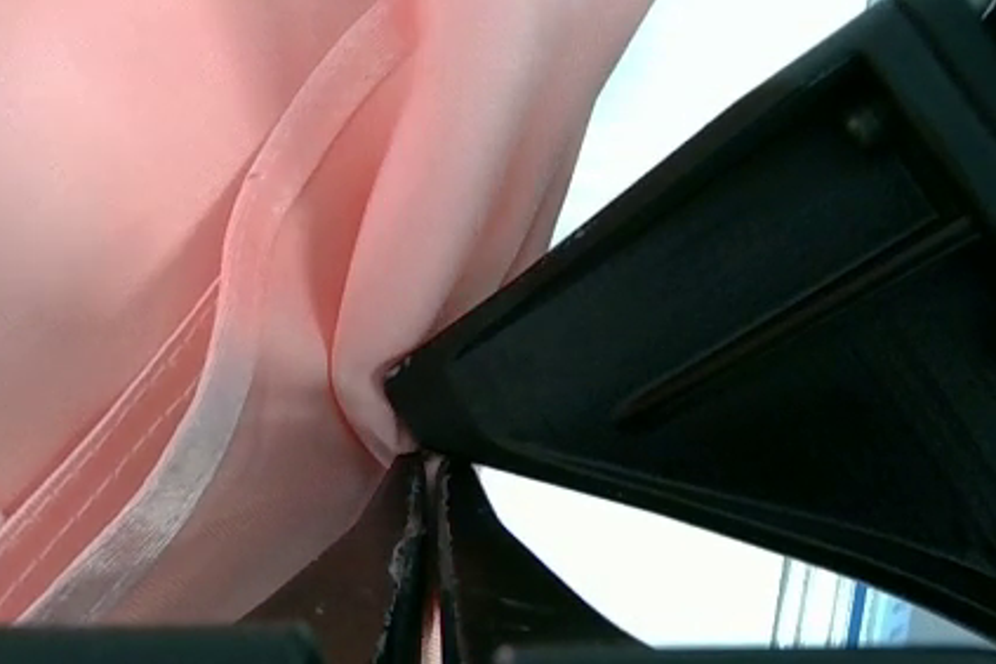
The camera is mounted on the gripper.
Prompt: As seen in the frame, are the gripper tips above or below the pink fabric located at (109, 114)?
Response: below

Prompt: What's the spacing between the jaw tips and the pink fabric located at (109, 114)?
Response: 7.1 centimeters

